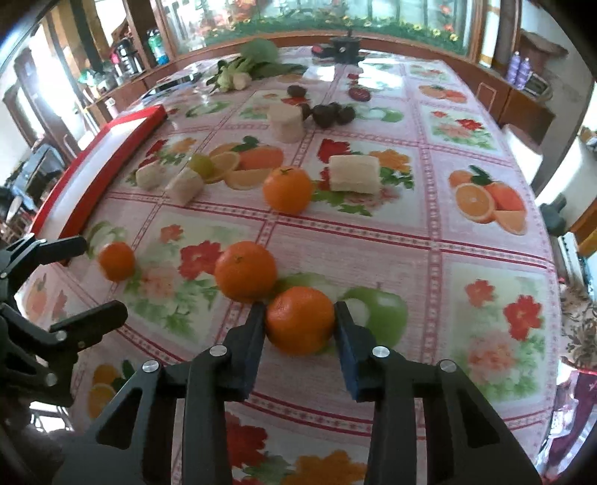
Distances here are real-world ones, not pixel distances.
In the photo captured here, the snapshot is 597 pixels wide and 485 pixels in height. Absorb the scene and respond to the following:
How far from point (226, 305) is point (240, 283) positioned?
0.03 metres

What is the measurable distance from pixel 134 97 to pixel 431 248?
186.9 centimetres

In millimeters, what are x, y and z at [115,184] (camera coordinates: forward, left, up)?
(231, 246, 88)

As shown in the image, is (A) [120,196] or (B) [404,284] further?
(A) [120,196]

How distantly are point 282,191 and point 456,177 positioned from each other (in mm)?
159

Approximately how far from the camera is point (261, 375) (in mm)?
116

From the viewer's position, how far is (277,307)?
10.6 cm

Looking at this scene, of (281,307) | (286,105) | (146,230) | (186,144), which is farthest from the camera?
(186,144)

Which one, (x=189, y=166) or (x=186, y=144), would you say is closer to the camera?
(x=189, y=166)

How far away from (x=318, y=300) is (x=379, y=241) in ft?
0.23

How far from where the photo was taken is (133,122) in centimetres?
31.5

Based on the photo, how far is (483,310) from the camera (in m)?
0.11

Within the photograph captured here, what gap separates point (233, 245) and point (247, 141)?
0.15m

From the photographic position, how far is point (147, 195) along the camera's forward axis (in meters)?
0.20

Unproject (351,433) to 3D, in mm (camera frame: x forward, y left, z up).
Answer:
(92, -30, -100)

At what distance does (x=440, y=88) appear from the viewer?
10.46 inches

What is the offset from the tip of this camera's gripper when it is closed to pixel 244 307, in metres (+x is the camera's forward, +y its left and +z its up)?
(0.010, 0.034, 0.000)

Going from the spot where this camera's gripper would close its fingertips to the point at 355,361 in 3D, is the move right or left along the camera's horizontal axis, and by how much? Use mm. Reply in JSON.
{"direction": "right", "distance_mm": 20}

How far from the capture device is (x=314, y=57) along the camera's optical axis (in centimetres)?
39.9

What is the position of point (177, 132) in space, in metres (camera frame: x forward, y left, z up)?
(0.267, 0.173, 0.168)

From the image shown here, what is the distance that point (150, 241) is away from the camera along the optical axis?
17.4cm

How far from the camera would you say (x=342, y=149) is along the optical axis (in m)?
0.20

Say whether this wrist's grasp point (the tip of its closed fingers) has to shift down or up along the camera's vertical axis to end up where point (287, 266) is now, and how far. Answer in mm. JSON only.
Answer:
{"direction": "up", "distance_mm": 25}

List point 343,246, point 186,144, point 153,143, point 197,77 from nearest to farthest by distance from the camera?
1. point 343,246
2. point 186,144
3. point 153,143
4. point 197,77

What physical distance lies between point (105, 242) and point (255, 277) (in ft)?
0.63

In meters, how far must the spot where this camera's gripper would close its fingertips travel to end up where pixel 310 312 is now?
0.03
